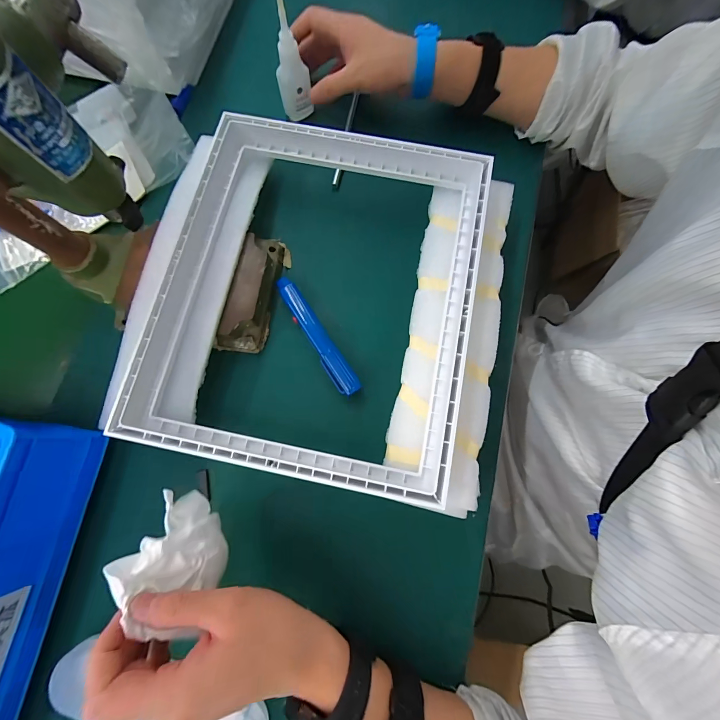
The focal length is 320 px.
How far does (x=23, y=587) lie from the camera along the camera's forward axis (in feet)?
0.813

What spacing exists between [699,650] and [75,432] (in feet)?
1.450

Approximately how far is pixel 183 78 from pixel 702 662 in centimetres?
64.6

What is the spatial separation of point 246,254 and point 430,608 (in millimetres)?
378

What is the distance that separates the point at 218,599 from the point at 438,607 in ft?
0.629

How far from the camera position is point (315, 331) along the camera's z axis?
32.5 cm

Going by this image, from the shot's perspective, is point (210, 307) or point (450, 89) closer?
point (210, 307)

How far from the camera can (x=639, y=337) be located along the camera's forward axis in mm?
248

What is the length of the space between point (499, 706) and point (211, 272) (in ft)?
1.475

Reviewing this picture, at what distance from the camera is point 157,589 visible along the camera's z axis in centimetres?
21.9

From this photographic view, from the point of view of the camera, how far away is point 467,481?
270 mm

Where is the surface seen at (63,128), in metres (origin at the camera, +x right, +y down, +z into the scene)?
(-0.148, -0.116, 0.159)

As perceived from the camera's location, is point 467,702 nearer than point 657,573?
No

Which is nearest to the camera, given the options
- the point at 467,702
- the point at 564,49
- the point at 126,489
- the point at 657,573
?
the point at 657,573

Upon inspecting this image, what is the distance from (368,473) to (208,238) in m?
0.266

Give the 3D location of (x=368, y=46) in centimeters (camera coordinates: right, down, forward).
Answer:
(0.9, -32.2, 32.7)

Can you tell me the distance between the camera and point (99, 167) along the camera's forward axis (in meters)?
0.187

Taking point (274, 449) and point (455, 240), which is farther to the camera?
point (455, 240)

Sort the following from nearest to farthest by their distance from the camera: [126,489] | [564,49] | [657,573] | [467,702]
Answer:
[657,573]
[467,702]
[126,489]
[564,49]

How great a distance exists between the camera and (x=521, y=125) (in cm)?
38.2

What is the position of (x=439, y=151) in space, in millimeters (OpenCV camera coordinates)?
(77, -202, 309)

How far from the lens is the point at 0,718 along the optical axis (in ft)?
0.804

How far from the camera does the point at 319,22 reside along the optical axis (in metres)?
0.324
